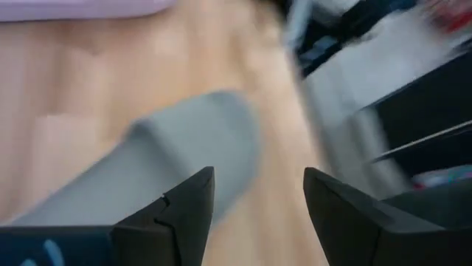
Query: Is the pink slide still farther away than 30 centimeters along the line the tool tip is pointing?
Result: no
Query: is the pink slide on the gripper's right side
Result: no
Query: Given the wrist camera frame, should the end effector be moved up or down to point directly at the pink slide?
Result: Up.
